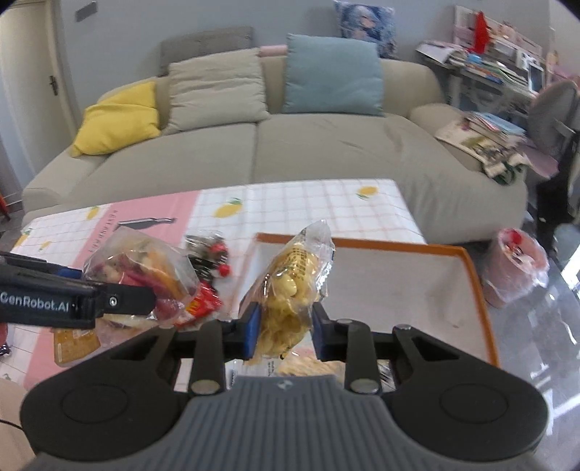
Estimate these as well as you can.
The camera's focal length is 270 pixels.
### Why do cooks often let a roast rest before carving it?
Resting helps the meat hold on to its juices when it's cut.

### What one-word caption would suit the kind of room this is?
Lounge

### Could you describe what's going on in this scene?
A black robotic gripper is holding a clear plastic bag with yellowish contents over a table in a living room. Another bagged item and some red packaging sit on the table nearby. Behind it is a long beige sofa with several cushions, and a cluttered desk stands off to the right.

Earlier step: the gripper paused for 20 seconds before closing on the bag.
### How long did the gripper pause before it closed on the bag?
It paused for 20 seconds.

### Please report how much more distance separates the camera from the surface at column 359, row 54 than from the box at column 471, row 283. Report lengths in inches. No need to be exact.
27 in

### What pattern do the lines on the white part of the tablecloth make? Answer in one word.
Grid

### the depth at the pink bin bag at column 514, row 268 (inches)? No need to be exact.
25 in

